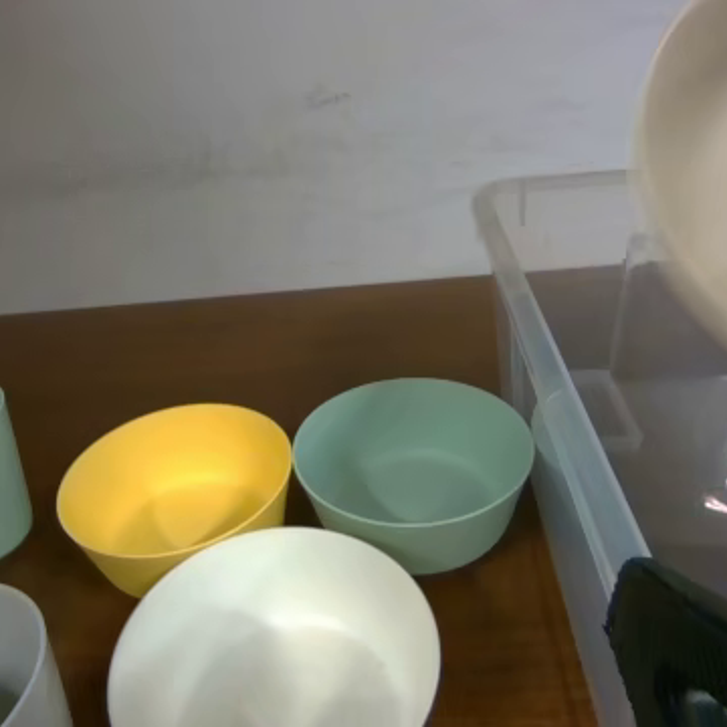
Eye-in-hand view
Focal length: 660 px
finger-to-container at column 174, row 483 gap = 31 centimetres
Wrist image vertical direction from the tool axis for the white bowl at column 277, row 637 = Down
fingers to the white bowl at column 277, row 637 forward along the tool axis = 13 centimetres
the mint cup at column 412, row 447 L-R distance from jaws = Right 6 centimetres
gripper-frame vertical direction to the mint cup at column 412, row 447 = Down
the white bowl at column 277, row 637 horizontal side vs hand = Left
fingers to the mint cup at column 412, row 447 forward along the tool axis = 26 centimetres
